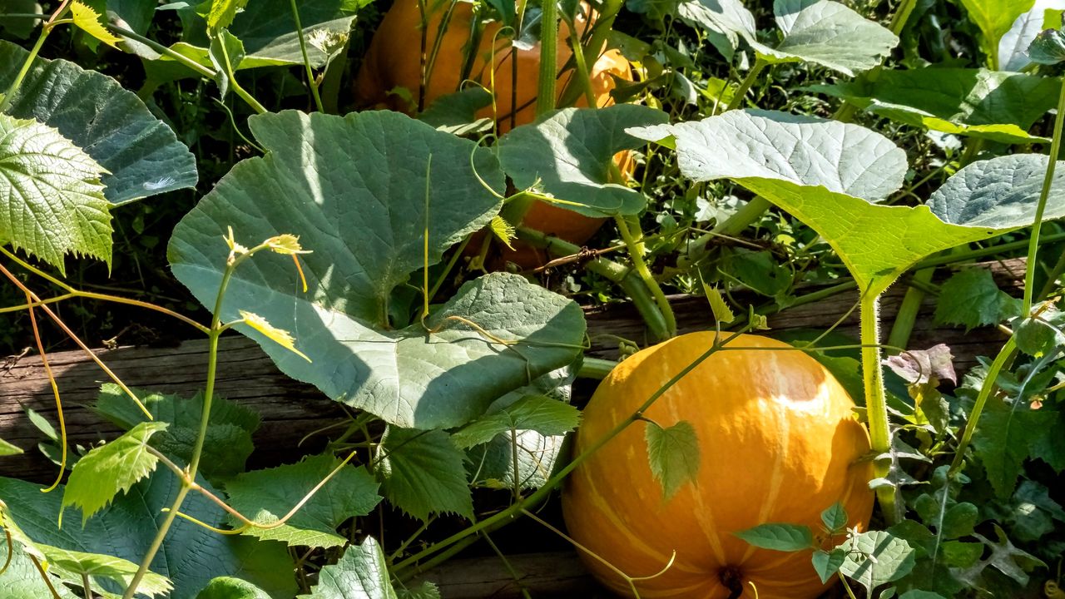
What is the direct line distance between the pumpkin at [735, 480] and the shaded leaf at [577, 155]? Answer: The estimated distance from the shaded leaf at [577, 155] to the pumpkin at [735, 480] is 35 cm.
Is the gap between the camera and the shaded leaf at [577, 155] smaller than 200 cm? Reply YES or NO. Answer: YES
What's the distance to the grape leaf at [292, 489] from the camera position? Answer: The range from the camera to the grape leaf at [292, 489] is 128 cm.
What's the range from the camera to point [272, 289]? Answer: Point [272, 289] appears at a camera distance of 130 cm.
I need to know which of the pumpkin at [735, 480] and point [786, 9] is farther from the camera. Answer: Of the pumpkin at [735, 480] and point [786, 9], the more distant from the viewpoint is point [786, 9].
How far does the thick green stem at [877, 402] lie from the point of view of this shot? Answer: From where the picture was taken, the thick green stem at [877, 402] is about 134 cm away.
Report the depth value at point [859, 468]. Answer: The camera is separated from point [859, 468] by 137 cm.
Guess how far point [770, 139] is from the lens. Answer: Point [770, 139] lies at roughly 132 cm from the camera.
